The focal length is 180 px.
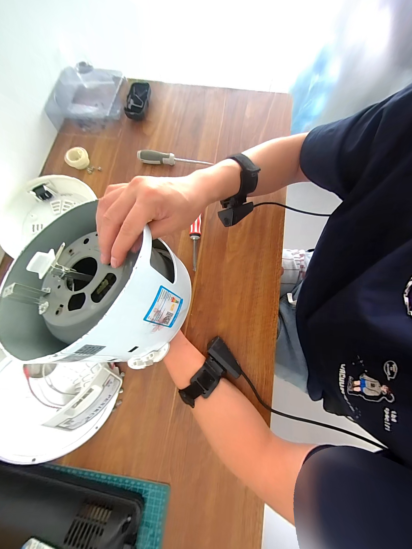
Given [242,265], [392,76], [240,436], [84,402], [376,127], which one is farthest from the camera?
[392,76]

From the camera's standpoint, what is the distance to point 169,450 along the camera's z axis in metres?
0.314

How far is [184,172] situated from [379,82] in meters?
1.280

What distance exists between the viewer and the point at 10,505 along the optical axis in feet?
0.897

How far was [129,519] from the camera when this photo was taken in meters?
0.275

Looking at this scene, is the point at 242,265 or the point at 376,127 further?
the point at 242,265

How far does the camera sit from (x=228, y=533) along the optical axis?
0.289m

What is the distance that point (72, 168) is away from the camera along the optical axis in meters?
0.455

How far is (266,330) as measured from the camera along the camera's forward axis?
35.7 cm

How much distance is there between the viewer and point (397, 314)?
0.582ft

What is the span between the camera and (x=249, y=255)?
395 mm

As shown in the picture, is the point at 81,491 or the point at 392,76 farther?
the point at 392,76

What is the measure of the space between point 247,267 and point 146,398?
316 mm

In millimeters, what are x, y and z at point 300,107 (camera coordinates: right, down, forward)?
(548, -970, 1060)

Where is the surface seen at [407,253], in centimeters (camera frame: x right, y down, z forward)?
(19.7, -2.1, 17.9)

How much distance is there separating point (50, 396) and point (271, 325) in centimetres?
39.7

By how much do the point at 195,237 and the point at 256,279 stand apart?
0.158 metres

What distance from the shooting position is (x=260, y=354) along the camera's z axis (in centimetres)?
34.9

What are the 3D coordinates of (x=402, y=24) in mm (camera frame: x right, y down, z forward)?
(780, -994, 726)

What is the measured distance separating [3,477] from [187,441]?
293 mm

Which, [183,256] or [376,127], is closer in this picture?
[376,127]

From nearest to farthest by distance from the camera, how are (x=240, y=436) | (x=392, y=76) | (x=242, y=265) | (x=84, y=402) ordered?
(x=240, y=436) → (x=84, y=402) → (x=242, y=265) → (x=392, y=76)

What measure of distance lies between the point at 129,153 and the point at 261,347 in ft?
1.875
